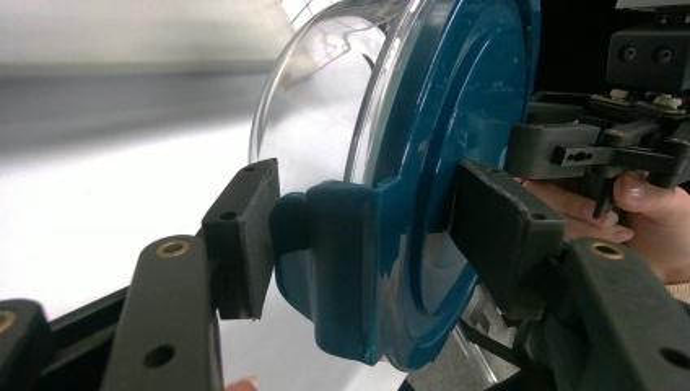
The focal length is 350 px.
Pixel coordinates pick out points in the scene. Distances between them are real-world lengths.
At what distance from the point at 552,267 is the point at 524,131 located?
0.311 feet

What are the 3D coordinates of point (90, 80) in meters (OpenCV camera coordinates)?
(-0.155, -0.070, 0.213)

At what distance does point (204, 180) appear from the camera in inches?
9.41

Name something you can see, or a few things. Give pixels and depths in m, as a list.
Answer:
- blue side clip (326, 269): 0.089 m

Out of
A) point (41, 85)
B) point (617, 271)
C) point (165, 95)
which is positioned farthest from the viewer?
point (165, 95)

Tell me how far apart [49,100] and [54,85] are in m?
0.010

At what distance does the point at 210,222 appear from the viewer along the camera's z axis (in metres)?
0.075

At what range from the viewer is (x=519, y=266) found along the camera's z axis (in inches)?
3.18

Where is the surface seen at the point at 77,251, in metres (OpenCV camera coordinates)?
(-0.135, 0.028, 0.177)

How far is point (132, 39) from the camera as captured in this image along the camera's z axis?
22.8 centimetres

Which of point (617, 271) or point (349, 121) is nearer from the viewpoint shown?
point (617, 271)

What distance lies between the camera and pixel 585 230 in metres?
0.224

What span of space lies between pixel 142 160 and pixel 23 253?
0.250 ft

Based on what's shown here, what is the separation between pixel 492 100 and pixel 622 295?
8.8 centimetres

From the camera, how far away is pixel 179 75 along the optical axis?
0.844 ft

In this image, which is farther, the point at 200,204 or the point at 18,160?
the point at 200,204

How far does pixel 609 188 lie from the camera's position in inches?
7.50

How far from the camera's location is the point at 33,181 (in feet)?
0.577
